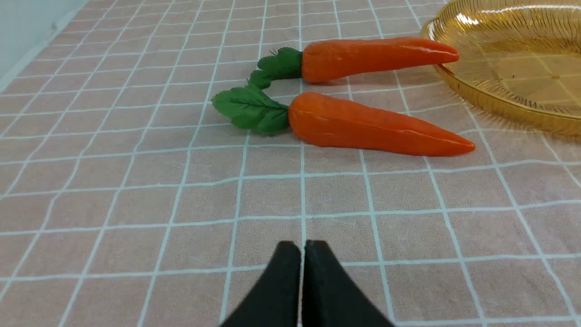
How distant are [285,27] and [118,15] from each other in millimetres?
256

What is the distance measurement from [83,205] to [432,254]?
254 millimetres

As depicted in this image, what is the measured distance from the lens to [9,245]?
289 millimetres

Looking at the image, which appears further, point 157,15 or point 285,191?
point 157,15

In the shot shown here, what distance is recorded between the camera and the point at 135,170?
1.110 ft

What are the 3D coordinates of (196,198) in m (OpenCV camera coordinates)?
(-0.072, 0.023, 0.308)

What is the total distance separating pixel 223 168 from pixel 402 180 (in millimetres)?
140

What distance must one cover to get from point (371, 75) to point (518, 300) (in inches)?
10.05

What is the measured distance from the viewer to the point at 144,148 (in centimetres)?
35.9

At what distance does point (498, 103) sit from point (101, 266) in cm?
31.2

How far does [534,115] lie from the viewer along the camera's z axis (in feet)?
1.007

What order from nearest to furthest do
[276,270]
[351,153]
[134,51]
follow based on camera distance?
1. [276,270]
2. [351,153]
3. [134,51]

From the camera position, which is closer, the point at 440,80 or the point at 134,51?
the point at 440,80

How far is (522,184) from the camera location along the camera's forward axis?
0.290m

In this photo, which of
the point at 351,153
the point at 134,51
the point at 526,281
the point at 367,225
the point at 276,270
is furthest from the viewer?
the point at 134,51

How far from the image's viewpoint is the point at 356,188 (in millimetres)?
302

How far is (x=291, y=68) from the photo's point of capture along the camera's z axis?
40.9 cm

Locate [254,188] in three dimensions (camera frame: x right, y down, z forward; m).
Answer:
(-0.028, 0.015, 0.310)

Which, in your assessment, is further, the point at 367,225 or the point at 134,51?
the point at 134,51

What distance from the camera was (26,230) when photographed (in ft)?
0.980

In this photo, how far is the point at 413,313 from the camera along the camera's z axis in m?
0.230

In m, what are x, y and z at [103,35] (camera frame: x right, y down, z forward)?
(-0.250, -0.177, 0.547)

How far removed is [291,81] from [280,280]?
352 mm
